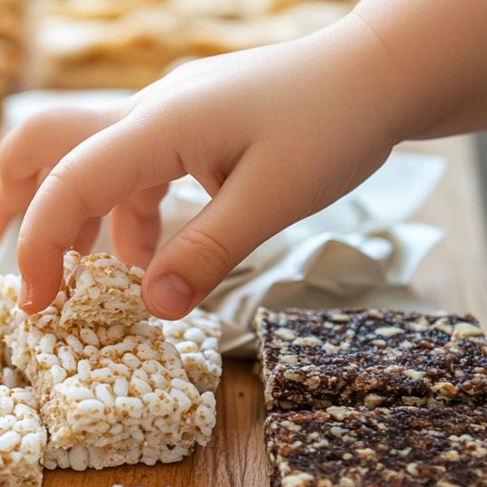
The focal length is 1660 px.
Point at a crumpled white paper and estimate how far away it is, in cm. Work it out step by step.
Pixel: (300, 253)
Edges: (15, 222), (420, 259)
Span in the image = sqrt((420 - 15)^2 + (259 - 222)^2) = 407 px
Actual span: about 10.4 cm
Depth = focal length * actual span / span in the image = 1660 * 10.4 / 407 = 42.4 cm
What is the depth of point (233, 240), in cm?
34.9
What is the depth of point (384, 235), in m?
0.433
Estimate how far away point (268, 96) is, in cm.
35.0
